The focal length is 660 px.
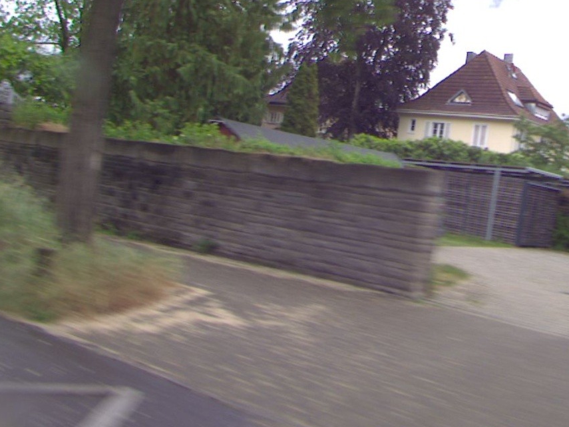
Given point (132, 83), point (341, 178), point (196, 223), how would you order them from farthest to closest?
point (132, 83), point (196, 223), point (341, 178)

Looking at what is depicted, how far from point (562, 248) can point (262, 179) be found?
15.5 metres

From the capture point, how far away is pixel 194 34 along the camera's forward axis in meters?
25.6

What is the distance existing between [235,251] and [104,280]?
3.73 meters

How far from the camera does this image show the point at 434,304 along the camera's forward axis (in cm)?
831

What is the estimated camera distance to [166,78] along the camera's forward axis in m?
25.5

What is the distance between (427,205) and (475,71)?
42197 millimetres

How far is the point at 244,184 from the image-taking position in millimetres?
10524

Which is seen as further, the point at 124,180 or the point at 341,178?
the point at 124,180

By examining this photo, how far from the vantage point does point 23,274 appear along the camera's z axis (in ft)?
22.6

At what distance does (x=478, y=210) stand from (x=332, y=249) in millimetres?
13472

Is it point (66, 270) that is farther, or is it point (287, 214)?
point (287, 214)

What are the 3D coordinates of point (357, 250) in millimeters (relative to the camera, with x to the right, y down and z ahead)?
(1017, 493, 9088)

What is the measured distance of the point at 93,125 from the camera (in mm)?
7652

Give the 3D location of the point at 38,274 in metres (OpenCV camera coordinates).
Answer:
(-2.29, 0.55, 6.76)

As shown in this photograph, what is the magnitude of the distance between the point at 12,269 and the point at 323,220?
403 cm

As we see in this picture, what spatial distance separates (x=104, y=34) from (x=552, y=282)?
941 centimetres

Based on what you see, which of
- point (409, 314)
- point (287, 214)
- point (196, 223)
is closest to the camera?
point (409, 314)

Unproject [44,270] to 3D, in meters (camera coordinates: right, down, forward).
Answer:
(-2.26, 0.51, 6.80)

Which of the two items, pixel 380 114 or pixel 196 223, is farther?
pixel 380 114

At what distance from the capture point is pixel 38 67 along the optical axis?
2099 centimetres

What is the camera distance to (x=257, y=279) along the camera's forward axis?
9.05m

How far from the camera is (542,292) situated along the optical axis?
35.9 ft
